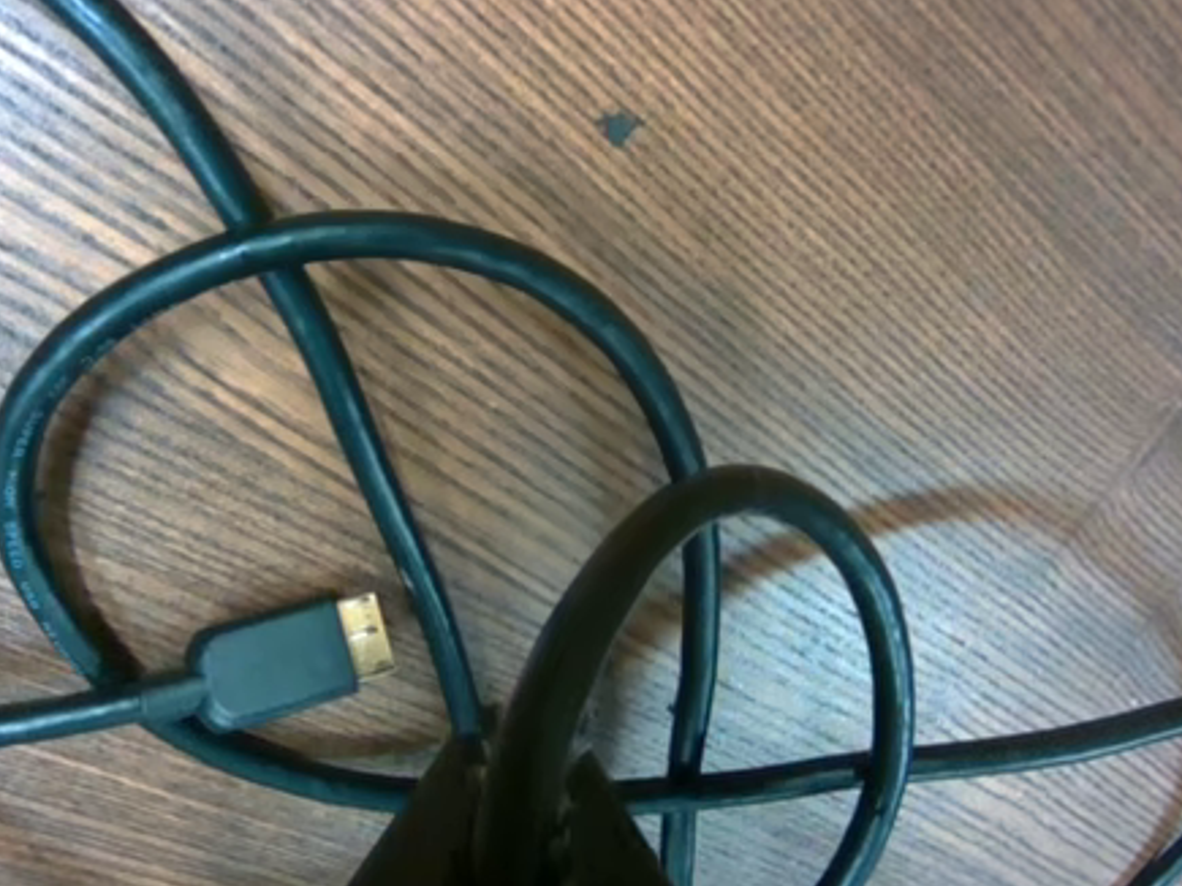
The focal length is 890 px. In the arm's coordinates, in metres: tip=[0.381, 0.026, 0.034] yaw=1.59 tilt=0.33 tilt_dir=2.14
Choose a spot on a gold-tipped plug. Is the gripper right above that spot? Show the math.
Gold-tipped plug: at (297, 656)
Going straight down, the gripper lands at: (446, 613)
Gap right in the image ≈ -0.023 m
Gap up in the image ≈ -0.002 m
Image right, in the arm's axes = (cos(yaw), sin(yaw)) = (cos(1.59), sin(1.59)) = (-0.019, 1.000)
Image up, in the arm's axes = (-sin(yaw), cos(yaw)) = (-1.000, -0.019)
Move = gap right * image right + gap up * image up = -0.023 * (-0.019, 1.000) + (-0.002) * (-1.000, -0.019) = (0.002, -0.023) m
New position = tip + move = (0.381, 0.026) + (0.002, -0.023) = (0.383, 0.003) m
Length of the move = sqrt(0.002^2 + (-0.023)^2) = 0.023 m
Lined up (within 0.02 m)? 0.023 >= 0.02, so no
